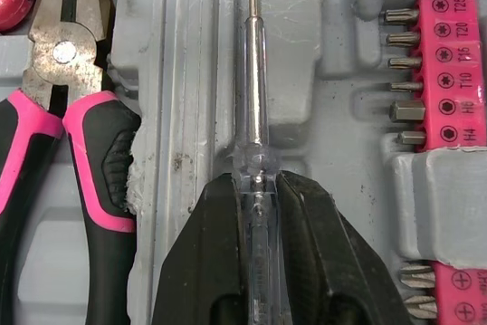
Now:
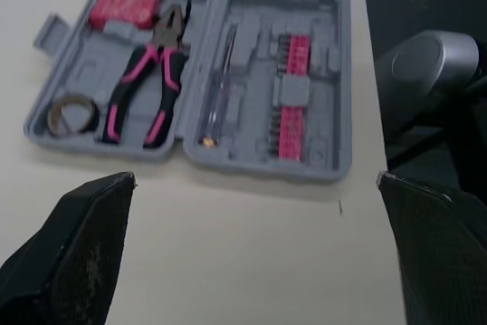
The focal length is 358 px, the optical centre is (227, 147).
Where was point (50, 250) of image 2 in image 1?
on the gripper
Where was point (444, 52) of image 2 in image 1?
out of view
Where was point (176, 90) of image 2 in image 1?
[125, 231]
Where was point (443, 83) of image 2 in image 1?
out of view
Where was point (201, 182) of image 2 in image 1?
out of view
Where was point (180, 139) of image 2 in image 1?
out of view
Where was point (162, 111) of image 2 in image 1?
[97, 324]
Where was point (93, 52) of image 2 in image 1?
out of view
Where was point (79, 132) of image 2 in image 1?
out of view
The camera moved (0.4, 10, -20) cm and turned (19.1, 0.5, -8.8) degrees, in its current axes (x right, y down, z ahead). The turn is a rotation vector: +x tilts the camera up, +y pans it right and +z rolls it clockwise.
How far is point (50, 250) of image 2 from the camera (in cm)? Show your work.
In image 1: it moves with the camera, so can't triangulate
Depth by eye ~ 6.1 cm
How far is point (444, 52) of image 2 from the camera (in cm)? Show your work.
In image 1: out of view, so can't triangulate
Depth by eye ~ 37.4 cm
